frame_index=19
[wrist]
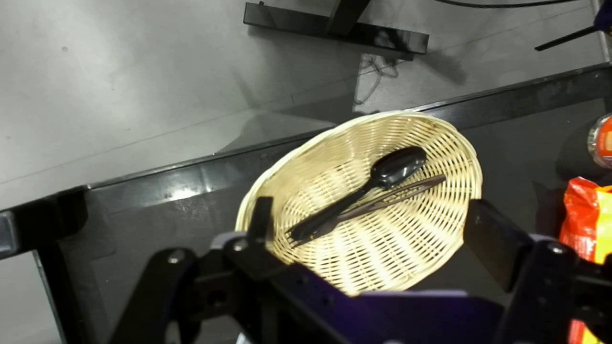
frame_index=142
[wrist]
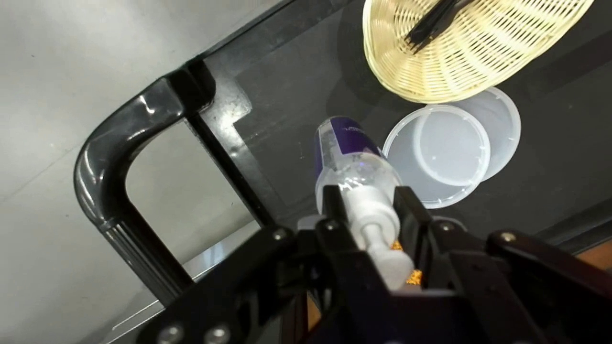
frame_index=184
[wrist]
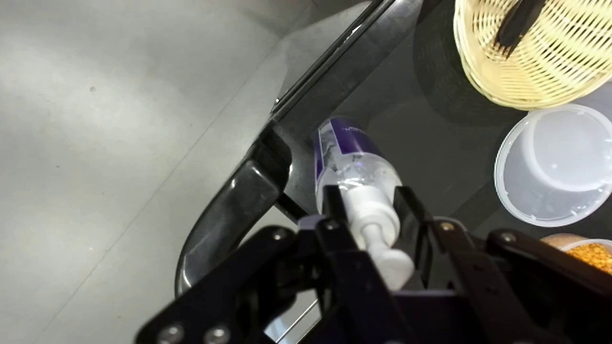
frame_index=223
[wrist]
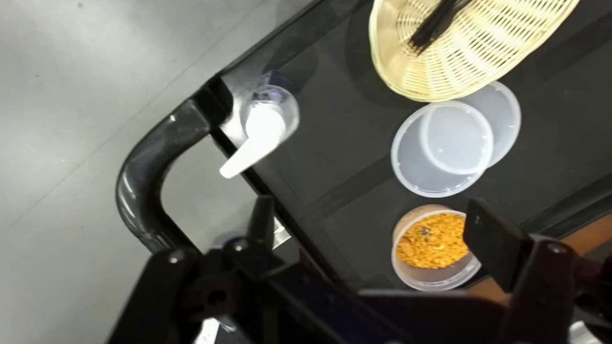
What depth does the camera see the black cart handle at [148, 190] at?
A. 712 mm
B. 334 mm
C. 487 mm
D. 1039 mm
B

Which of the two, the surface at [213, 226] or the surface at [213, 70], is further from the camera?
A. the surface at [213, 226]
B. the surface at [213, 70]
A

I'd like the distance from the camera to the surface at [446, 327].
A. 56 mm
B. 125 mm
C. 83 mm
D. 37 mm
C

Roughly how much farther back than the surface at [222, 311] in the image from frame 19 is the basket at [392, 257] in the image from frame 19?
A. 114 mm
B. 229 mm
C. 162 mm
B

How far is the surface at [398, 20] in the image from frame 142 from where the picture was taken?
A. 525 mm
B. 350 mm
B

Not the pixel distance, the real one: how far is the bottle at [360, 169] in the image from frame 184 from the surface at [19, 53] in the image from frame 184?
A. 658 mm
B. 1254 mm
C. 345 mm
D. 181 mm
B

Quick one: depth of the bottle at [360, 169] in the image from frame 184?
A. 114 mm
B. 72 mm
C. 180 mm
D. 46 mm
C

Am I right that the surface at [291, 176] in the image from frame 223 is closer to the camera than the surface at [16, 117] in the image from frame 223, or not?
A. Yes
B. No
A

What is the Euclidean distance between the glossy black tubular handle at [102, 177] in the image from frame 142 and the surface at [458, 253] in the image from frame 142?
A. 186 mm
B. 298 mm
B

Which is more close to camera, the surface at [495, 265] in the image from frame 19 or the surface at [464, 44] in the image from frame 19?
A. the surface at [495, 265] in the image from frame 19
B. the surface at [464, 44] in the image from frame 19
A

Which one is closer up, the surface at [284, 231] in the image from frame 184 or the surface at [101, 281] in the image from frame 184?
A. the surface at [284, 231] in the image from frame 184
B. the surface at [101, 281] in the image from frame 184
A

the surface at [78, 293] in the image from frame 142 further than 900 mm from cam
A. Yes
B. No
A

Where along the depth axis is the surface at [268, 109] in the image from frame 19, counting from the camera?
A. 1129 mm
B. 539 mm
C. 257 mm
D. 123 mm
A

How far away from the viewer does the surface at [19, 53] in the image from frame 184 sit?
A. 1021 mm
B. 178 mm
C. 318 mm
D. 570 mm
A

